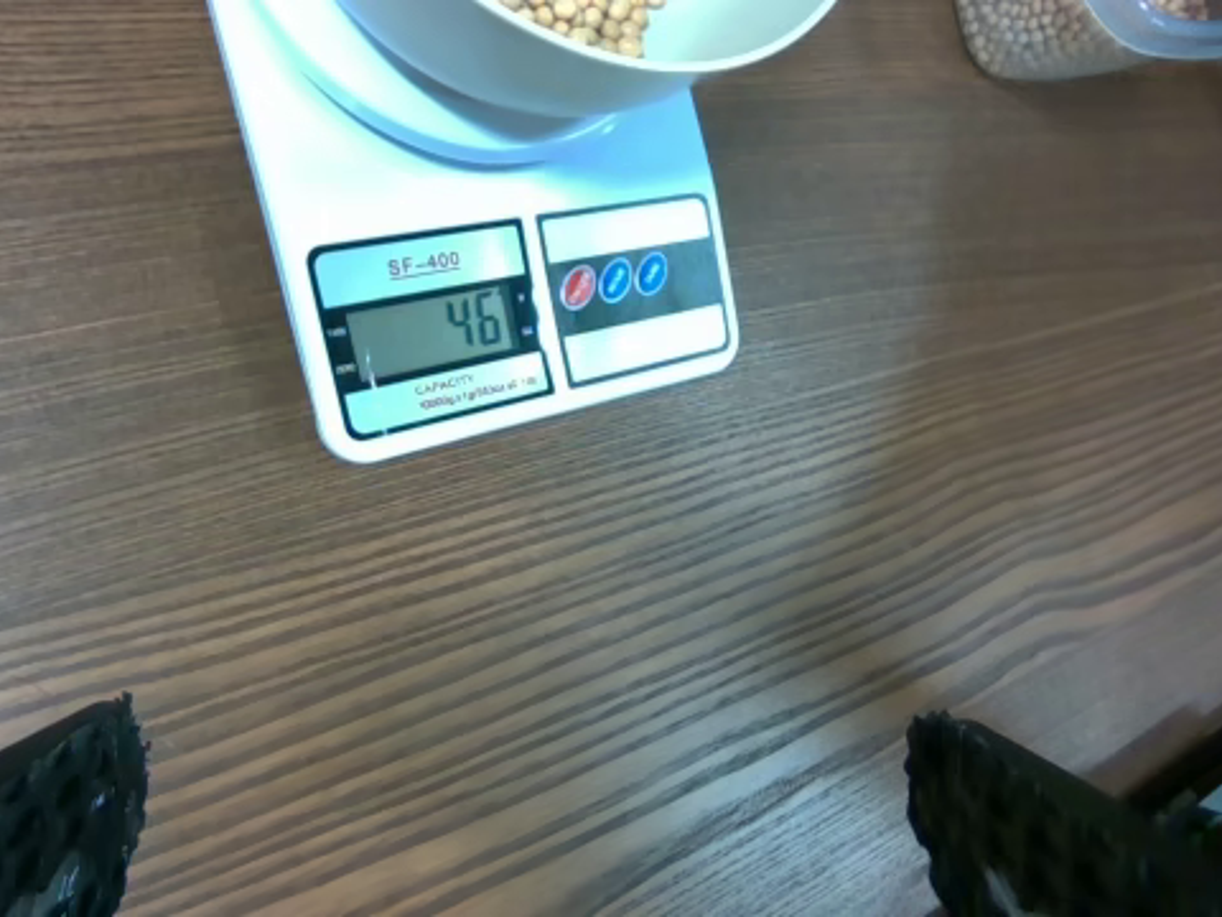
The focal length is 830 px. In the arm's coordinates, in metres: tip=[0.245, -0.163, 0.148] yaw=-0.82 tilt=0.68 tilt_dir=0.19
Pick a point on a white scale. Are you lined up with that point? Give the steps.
White scale: at (502, 245)
Where the gripper would land if lowered straight down: (324, 628)
Error right in the picture ≈ 0.046 m
Error up in the picture ≈ 0.116 m
Picture right, in the arm's axes = (cos(yaw), sin(yaw)) = (cos(-0.82), sin(-0.82)) = (0.682, -0.731)
Picture up, in the arm's axes = (-sin(yaw), cos(yaw)) = (0.731, 0.682)
Move = error right × picture right + error up × picture up = 0.046 × (0.682, -0.731) + 0.116 × (0.731, 0.682) = (0.116, 0.045) m
Goal = tip + move = (0.245, -0.163) + (0.116, 0.045) = (0.361, -0.118) m
Length of the move = √(0.116² + 0.045²) = 0.124 m
Lined up (within 0.02 m)? 0.124 ≥ 0.02, so no
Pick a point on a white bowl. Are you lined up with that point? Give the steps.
White bowl: at (462, 39)
Where the gripper would land if lowered straight down: (324, 628)
Error right in the picture ≈ 0.012 m
Error up in the picture ≈ 0.136 m
Picture right, in the arm's axes = (cos(yaw), sin(yaw)) = (cos(-0.82), sin(-0.82)) = (0.682, -0.731)
Picture up, in the arm's axes = (-sin(yaw), cos(yaw)) = (0.731, 0.682)
Move = error right × picture right + error up × picture up = 0.012 × (0.682, -0.731) + 0.136 × (0.731, 0.682) = (0.108, 0.084) m
Goal = tip + move = (0.245, -0.163) + (0.108, 0.084) = (0.353, -0.079) m
Length of the move = √(0.108² + 0.084²) = 0.137 m
Lined up (within 0.02 m)? 0.137 ≥ 0.02, so no
